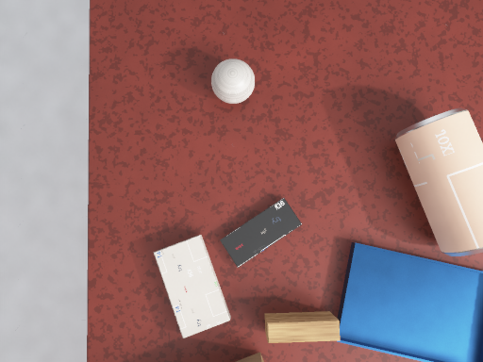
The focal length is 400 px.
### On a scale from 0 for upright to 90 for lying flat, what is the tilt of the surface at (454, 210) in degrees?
46°

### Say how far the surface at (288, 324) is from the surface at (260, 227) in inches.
3.6 inches

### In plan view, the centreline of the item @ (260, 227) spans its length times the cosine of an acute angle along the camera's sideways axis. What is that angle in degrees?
34°

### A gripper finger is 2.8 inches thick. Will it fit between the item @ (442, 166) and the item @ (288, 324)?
Yep

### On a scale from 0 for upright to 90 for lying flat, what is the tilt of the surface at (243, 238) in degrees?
90°

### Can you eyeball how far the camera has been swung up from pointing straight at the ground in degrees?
7°

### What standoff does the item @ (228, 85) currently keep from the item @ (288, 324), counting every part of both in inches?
8.1 inches

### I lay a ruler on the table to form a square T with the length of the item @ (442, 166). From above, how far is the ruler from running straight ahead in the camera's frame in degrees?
70°

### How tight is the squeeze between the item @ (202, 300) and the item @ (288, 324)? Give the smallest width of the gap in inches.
1.3 inches

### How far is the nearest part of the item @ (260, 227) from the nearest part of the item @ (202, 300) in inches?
0.6 inches

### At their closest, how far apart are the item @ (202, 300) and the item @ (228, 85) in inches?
5.2 inches

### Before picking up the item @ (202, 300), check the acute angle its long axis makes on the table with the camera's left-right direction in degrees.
70°

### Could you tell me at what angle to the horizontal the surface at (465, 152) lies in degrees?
3°

